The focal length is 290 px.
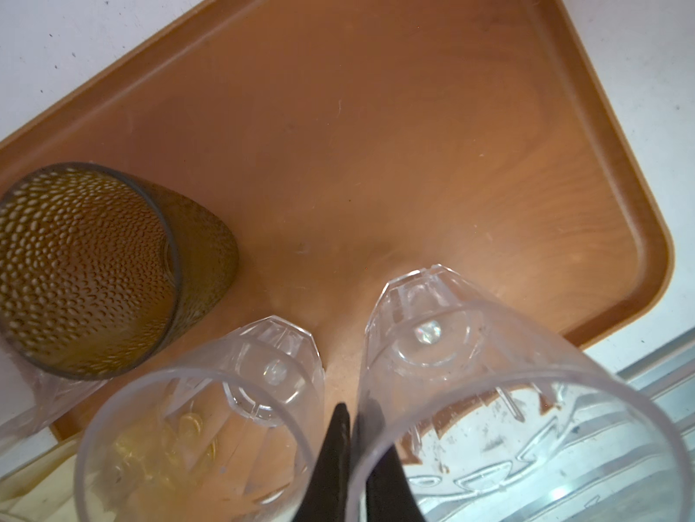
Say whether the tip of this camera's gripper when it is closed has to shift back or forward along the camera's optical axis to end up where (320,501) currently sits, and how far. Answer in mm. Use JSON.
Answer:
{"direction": "back", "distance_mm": 35}

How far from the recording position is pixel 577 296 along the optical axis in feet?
0.58

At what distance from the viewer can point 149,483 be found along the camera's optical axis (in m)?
0.12

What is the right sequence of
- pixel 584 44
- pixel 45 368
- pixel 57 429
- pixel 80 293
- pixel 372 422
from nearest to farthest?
1. pixel 372 422
2. pixel 45 368
3. pixel 80 293
4. pixel 584 44
5. pixel 57 429

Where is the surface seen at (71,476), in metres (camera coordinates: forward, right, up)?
(0.126, -0.114, -0.083)

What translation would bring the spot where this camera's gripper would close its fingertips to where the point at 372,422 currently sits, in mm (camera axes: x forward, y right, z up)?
(-13, 5, 7)

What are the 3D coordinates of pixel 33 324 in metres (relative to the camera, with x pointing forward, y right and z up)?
(0.113, -0.117, -0.022)

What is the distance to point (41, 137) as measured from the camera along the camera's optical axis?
183 mm

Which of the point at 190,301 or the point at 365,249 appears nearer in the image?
the point at 190,301

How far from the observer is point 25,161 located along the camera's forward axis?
7.35 inches

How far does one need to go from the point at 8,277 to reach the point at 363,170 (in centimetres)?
15.9

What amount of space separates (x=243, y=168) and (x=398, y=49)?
11.4cm

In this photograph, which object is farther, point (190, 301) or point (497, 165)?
point (497, 165)

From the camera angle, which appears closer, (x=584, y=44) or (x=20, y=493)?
(x=20, y=493)

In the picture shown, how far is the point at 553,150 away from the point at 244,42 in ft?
0.64

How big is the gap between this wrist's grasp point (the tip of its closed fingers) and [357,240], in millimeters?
105

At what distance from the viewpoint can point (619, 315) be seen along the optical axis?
174mm

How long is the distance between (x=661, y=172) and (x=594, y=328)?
3.83 inches

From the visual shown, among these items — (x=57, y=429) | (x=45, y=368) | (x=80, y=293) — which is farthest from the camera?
(x=57, y=429)

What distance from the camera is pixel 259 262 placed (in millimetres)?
184

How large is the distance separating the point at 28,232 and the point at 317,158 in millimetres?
129

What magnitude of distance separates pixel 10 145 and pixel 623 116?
371mm

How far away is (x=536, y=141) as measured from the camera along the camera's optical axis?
17.1cm

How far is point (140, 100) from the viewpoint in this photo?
7.08 inches

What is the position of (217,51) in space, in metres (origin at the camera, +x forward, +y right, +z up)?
(0.175, -0.077, 0.117)

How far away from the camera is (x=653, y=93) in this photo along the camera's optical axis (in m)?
0.17

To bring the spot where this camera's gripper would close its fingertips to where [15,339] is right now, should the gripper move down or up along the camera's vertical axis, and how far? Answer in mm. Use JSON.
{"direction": "up", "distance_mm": 24}
